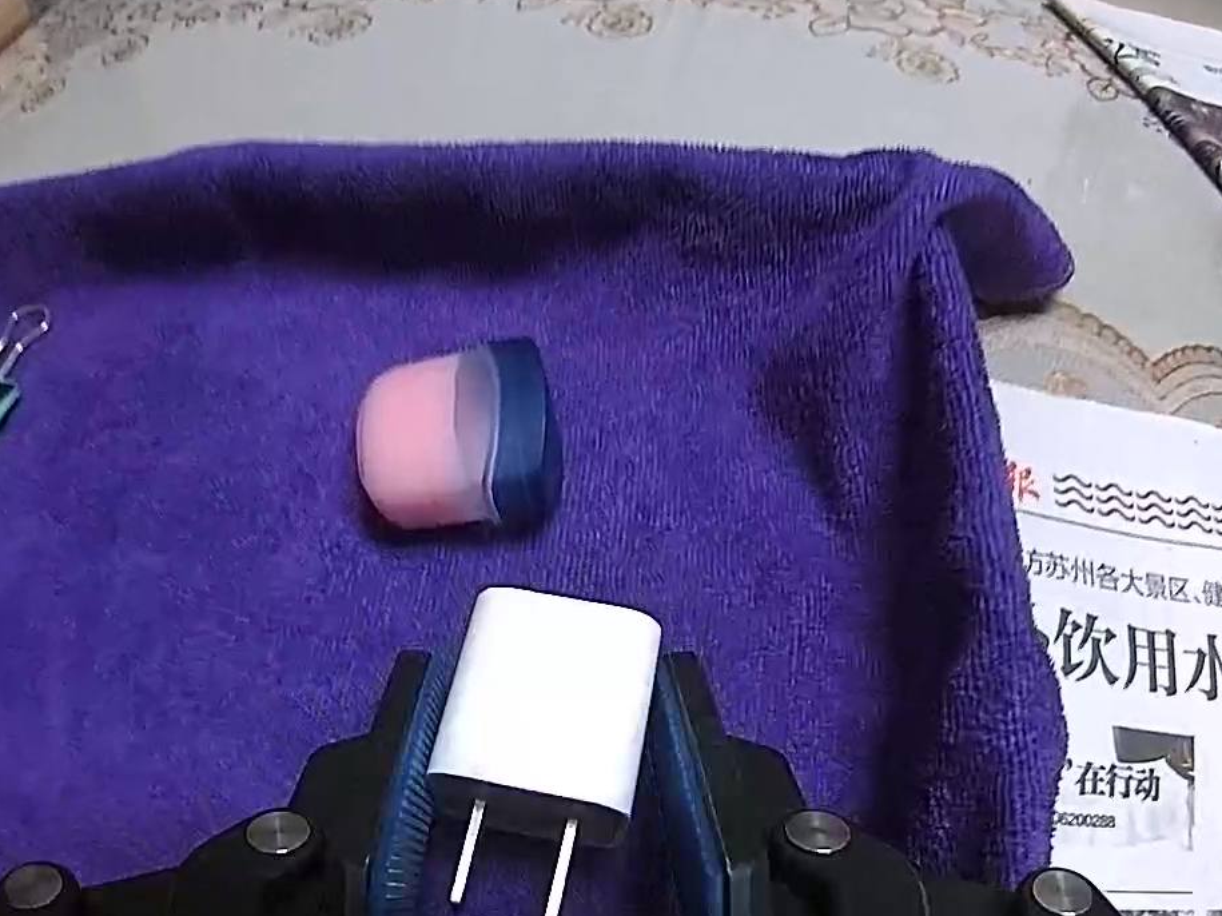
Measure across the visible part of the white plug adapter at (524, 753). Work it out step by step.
Actual size ≈ 2.6 cm
Edge pixels: (436, 736), (637, 776)
Size in pixels = sqrt((637 - 436)^2 + (776 - 736)^2) = 205 px
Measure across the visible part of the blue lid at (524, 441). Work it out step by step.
Actual size ≈ 3.5 cm
Edge pixels: (522, 338), (526, 526)
Size in pixels = sqrt((526 - 522)^2 + (526 - 338)^2) = 188 px
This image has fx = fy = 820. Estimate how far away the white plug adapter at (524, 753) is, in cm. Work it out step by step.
Depth = focal length * actual size / size in pixels = 820 * 2.6 / 205 = 10.4 cm
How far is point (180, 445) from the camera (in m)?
0.167
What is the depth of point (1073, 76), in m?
0.238
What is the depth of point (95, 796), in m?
0.126
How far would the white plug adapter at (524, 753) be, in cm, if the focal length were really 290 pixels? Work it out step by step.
Depth = focal length * actual size / size in pixels = 290 * 2.6 / 205 = 3.7 cm
